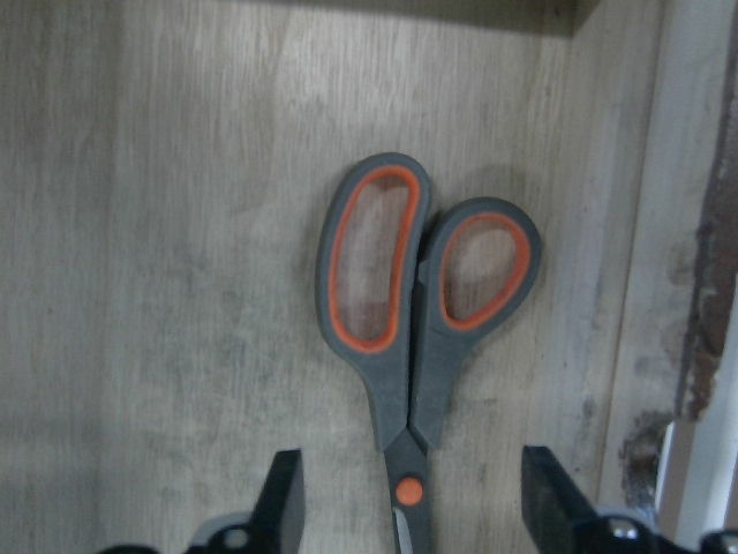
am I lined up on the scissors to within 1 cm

no

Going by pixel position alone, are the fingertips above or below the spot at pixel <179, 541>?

above

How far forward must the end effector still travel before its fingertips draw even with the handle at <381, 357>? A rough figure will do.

3 cm

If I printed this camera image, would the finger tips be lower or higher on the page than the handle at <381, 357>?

lower

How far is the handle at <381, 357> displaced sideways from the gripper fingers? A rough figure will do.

1 cm left

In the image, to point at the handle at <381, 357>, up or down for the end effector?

up

